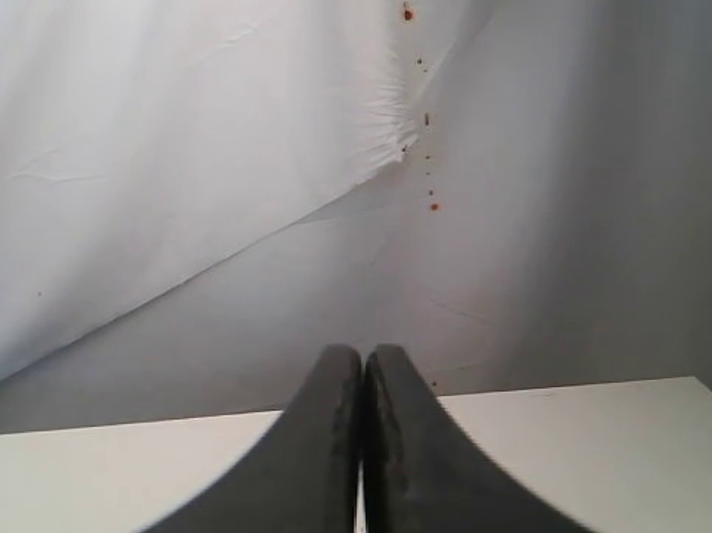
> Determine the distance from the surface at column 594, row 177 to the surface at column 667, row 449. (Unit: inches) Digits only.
15.3
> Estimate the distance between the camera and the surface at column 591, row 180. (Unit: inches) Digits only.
34.7
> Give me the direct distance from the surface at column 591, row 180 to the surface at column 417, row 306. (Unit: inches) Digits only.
10.3
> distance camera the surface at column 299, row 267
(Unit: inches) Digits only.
35.4
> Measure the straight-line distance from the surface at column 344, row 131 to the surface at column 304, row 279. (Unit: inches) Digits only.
7.5
